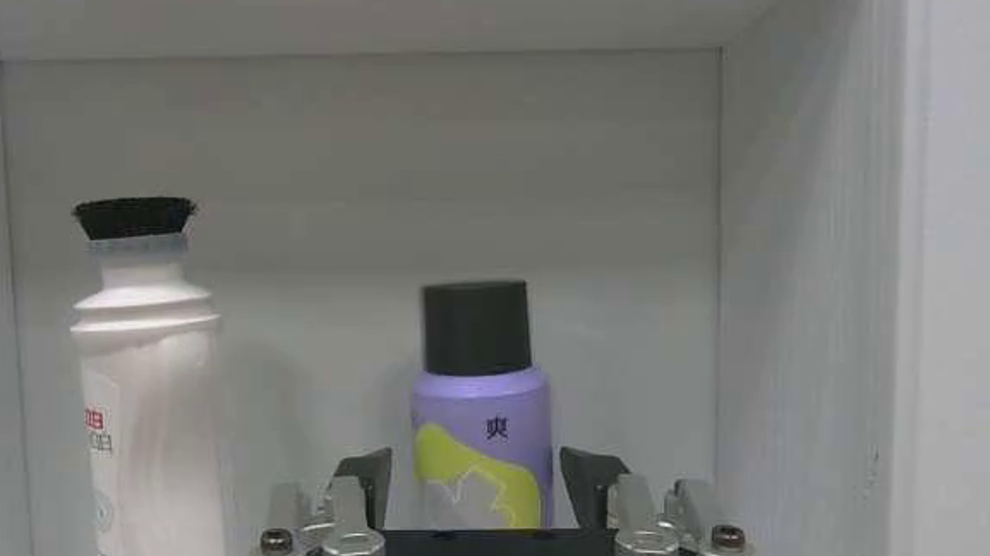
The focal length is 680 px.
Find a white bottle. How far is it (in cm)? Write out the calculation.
Pixel: (144, 332)
Edges: (91, 461), (218, 456)
Apparent size = sqrt((218 - 91)^2 + (461 - 456)^2) = 127 px
Actual size: about 3.5 cm
Distance from the camera = focal length * actual size / apparent size = 680 * 3.5 / 127 = 18.7 cm
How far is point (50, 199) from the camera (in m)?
0.262
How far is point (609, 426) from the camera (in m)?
0.266
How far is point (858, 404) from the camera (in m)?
0.177
